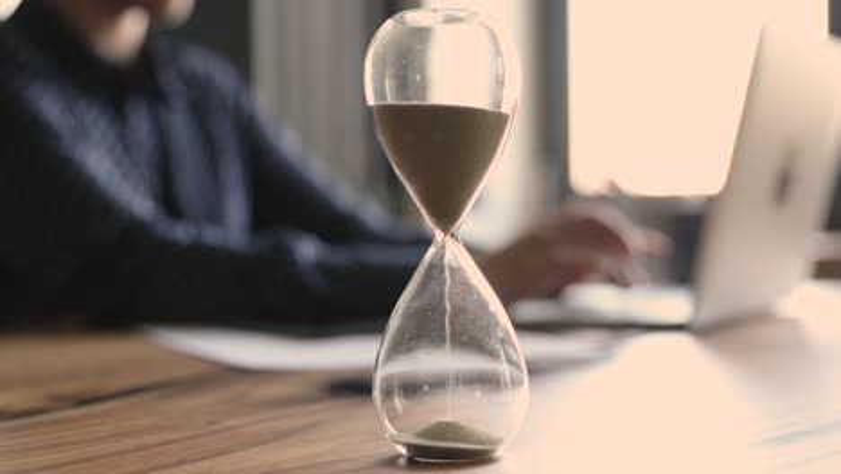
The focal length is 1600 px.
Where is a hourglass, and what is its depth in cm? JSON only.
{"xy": [448, 289], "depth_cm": 63.4}
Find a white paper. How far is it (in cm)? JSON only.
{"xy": [338, 349], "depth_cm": 87.3}
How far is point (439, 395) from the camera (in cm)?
62.3
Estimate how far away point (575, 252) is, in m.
1.036
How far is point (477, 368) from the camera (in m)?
0.626
